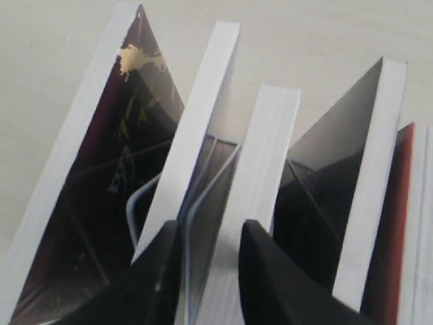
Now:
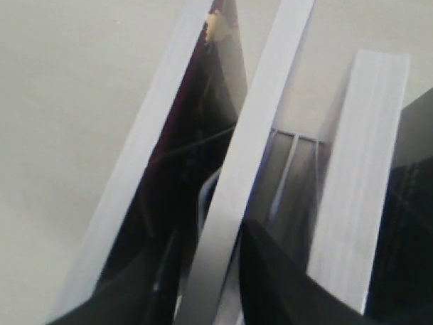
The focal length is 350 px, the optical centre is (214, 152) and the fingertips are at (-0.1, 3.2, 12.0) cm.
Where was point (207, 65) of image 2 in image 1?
[126, 91]
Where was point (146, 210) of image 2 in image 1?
[76, 218]
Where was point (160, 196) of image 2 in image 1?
[88, 205]
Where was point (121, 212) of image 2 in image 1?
[47, 217]
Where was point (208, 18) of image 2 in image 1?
[121, 52]
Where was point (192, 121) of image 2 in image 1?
[116, 139]
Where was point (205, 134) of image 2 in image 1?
[133, 150]
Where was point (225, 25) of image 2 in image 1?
[143, 56]
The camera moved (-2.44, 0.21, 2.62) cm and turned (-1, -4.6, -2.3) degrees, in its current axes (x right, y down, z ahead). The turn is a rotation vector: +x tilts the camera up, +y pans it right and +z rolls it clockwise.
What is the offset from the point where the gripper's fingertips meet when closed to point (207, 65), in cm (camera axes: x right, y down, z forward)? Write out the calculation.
In image 1: (126, 91)
Lens distortion: small
Corrected for the turn = (126, 91) rotated by (1, 4.6, 2.3) degrees = (158, 83)
Parallax in x = 158 - 207 = -49 px
Pixels from centre = 158 - 214 = -56 px
Depth = (focal length · move right - pixels from centre · move ahead) / parallax = (350 · (-2.44) - (-56) · 2.62) / (-49) = (-854 - (-146.72)) / (-49) = -707.28 / (-49) = 14.4 cm
Right of the camera = (x - centre x) · depth / focal length = (207 - 214) · 14.4 / 350 = -0.3 cm
Down from the camera = (y - centre y) · depth / focal length = (65 - 152) · 14.4 / 350 = -3.6 cm
Offset = (right, down, depth) - fingertips = (-0.3, -3.6, 14.4) - (-0.1, 3.2, 12.0) = (-0.2, -6.8, 2.4) cm
Is that point where the fingertips would close? no
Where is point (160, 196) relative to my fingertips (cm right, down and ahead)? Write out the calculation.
In image 1: (88, 205)
Lens distortion: small
Corrected for the turn = (88, 205) rotated by (1, 4.6, 2.3) degrees = (117, 193)
Parallax in x = 117 - 160 = -43 px
Pixels from centre = 117 - 214 = -97 px
Depth = (focal length · move right - pixels from centre · move ahead) / parallax = (350 · (-2.44) - (-97) · 2.62) / (-43) = (-854 - (-254.14)) / (-43) = -599.86 / (-43) = 14.0 cm
Right of the camera = (x - centre x) · depth / focal length = (160 - 214) · 14.0 / 350 = -2.2 cm
Down from the camera = (y - centre y) · depth / focal length = (196 - 152) · 14.0 / 350 = 1.8 cm
Offset = (right, down, depth) - fingertips = (-2.2, 1.8, 14.0) - (-0.1, 3.2, 12.0) = (-2.1, -1.4, 2.0) cm
Is that point where the fingertips would close? no
